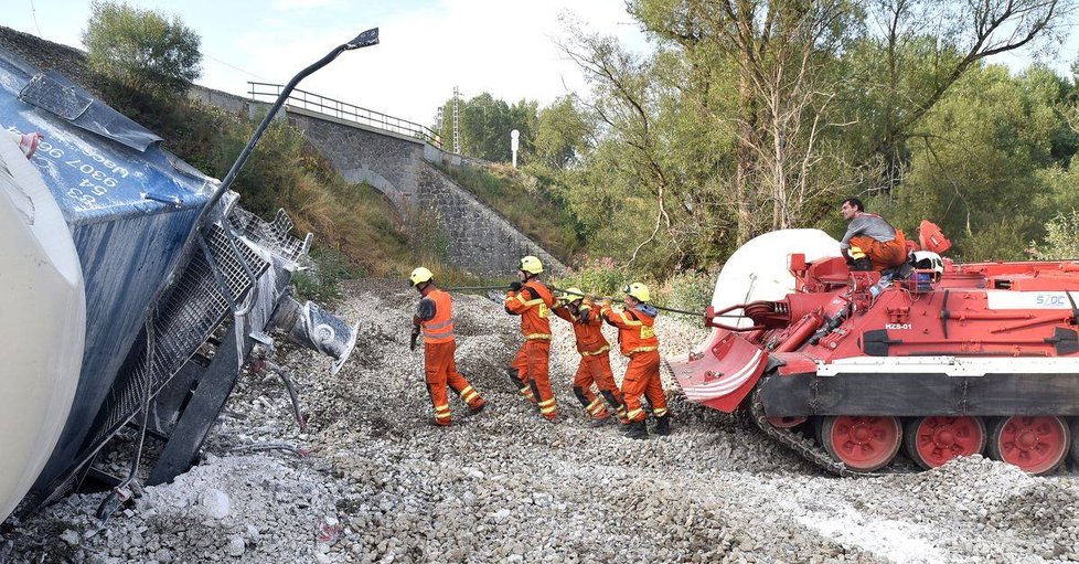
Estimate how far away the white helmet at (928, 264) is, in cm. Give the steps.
Opposite edges: (910, 254), (944, 271)
Actual span: about 34.4 cm
Apparent span = sqrt((944 - 910)^2 + (271 - 254)^2) = 38 px
Focal length: about 760 px
Depth = focal length * actual span / apparent span = 760 * 34.4 / 38 = 688.0 cm
